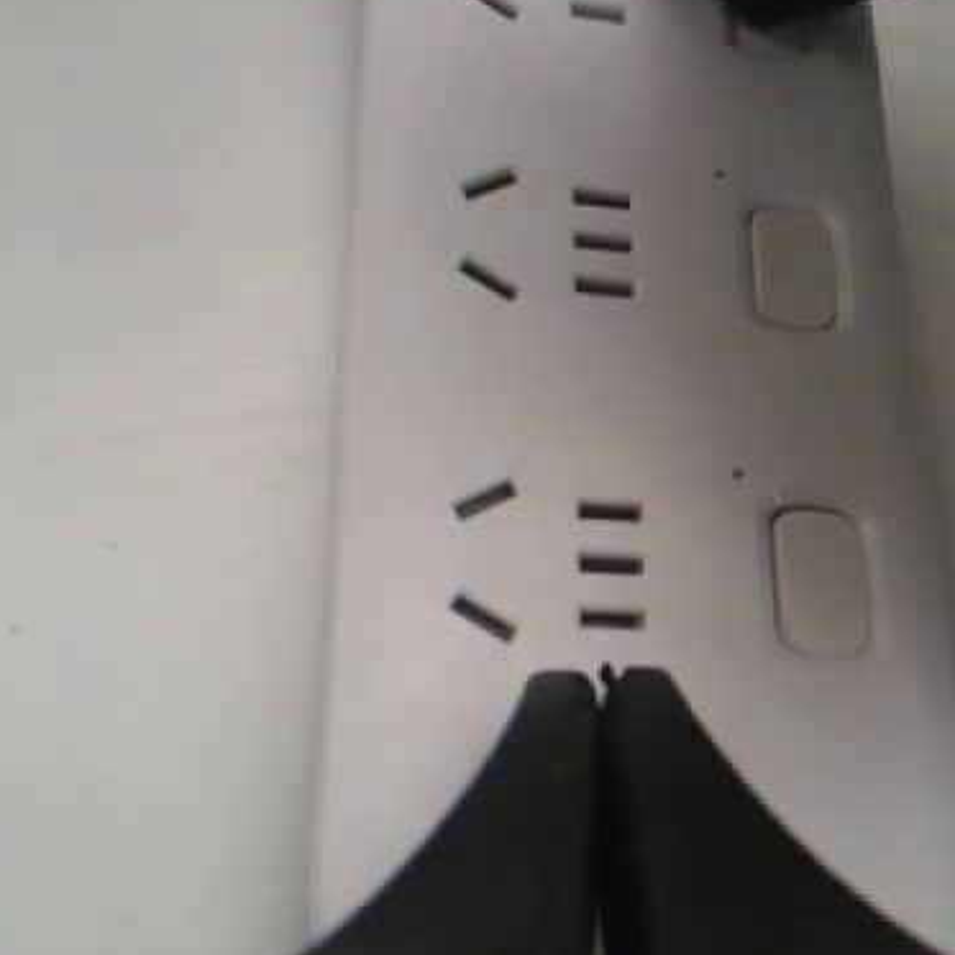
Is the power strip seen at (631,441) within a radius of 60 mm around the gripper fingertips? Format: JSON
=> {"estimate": true}
